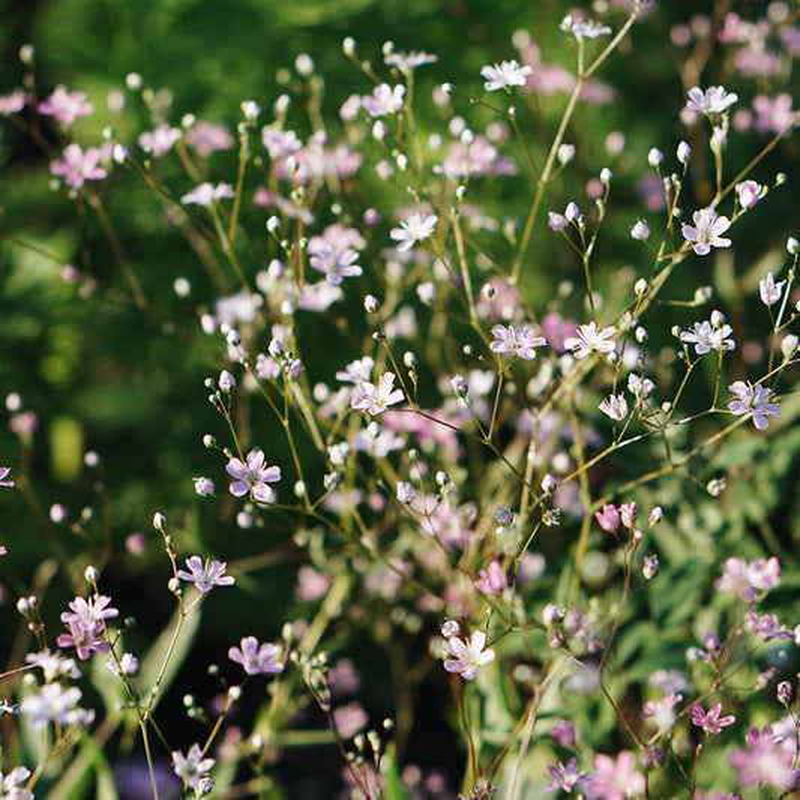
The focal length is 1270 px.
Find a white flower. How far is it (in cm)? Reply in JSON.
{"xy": [590, 341], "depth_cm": 24.1}
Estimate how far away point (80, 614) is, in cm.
23.6
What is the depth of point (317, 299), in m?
0.297
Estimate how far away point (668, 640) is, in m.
0.287
